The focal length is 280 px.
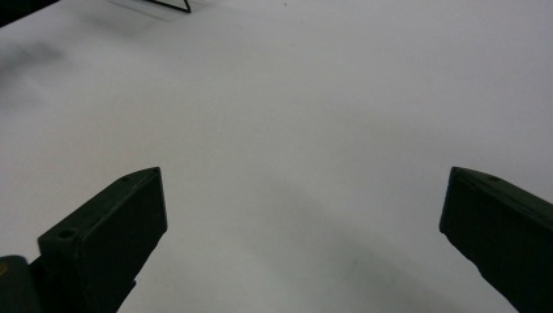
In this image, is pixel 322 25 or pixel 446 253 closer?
pixel 446 253

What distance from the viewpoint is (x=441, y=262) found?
0.138 m

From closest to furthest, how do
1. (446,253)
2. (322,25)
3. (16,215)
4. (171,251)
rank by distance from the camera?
(446,253) → (171,251) → (16,215) → (322,25)

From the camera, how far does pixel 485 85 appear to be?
0.670 ft

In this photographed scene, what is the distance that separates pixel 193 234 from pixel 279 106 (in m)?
0.116

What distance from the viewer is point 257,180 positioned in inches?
7.32

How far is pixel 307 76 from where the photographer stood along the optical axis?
0.798 ft

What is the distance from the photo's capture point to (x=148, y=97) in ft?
0.866

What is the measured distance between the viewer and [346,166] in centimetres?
18.2

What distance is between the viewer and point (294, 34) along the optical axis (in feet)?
0.944

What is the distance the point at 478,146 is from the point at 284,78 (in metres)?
0.151

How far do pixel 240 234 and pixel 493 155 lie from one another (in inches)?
6.24

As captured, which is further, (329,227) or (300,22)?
(300,22)

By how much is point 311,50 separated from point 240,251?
0.194m

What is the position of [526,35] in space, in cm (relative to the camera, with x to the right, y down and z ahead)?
(20.2, -9.7, 22.8)

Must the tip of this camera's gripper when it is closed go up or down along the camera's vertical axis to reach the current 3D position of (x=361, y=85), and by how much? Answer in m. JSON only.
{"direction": "up", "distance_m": 0.063}

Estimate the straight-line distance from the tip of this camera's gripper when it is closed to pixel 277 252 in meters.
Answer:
0.063

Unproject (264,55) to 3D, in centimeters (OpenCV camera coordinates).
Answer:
(-1.1, -9.7, 27.3)

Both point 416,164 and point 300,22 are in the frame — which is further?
point 300,22

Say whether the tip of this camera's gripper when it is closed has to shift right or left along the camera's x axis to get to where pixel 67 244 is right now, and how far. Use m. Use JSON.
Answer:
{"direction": "left", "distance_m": 0.050}

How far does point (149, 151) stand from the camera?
219 mm

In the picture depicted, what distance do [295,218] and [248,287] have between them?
4.5cm

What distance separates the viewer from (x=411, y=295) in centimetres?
13.2

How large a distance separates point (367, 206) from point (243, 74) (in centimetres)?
16.4

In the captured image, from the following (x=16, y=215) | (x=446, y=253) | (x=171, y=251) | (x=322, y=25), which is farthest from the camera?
(x=322, y=25)

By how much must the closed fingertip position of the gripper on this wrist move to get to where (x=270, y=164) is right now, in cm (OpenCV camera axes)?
(-1.2, -0.1, 8.0)

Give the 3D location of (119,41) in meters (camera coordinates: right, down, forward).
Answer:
(-0.195, -0.144, 0.350)
